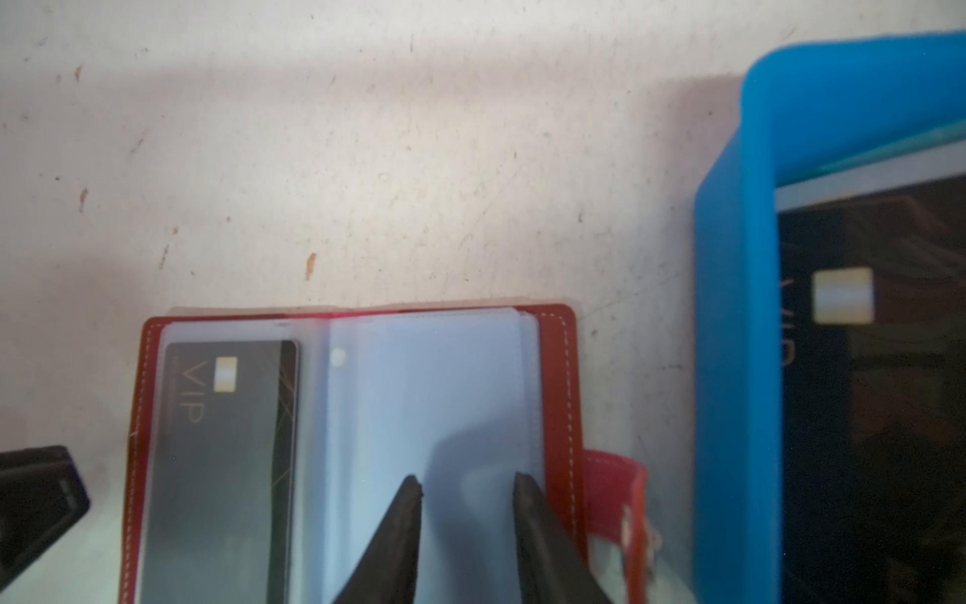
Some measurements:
how much further does the gripper need to advance to be level with the card holder @ column 561, row 391
Answer in centimeters.
Around 1.8 cm
Determine whether the gripper is lined up with the card holder @ column 561, row 391 to a tolerance of 2 cm. True or false?
False
Relative to my fingertips, how far to the side is the black VIP card @ column 224, row 444, in centimeters?
8.0 cm to the left
